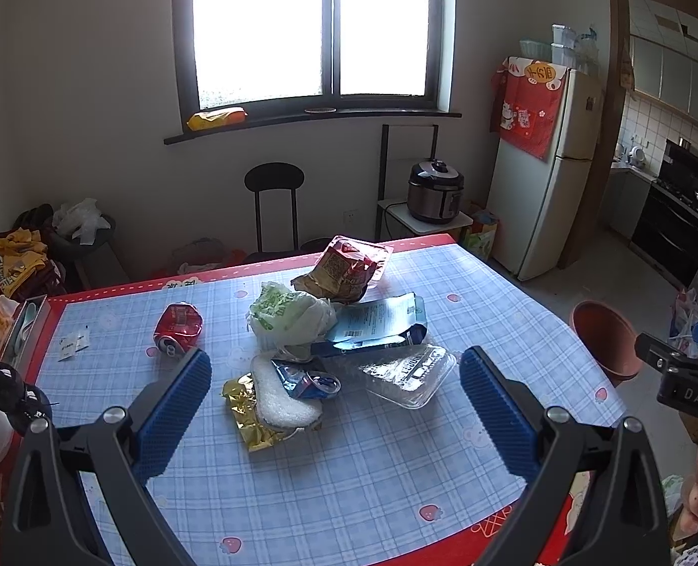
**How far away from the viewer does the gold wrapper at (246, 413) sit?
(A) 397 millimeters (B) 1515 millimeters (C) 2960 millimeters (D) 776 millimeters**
A

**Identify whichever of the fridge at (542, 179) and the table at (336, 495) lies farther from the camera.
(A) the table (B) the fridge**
B

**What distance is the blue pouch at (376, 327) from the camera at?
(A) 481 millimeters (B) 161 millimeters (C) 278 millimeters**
A

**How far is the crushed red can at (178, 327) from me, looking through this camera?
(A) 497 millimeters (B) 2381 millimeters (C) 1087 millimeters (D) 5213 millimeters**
A

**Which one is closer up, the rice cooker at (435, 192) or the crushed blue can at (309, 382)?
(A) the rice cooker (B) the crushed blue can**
B

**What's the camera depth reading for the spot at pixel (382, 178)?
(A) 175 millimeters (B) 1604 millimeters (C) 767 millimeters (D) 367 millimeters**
B

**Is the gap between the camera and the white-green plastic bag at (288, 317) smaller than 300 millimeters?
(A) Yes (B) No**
B

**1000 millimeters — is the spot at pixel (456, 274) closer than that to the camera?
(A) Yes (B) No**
A

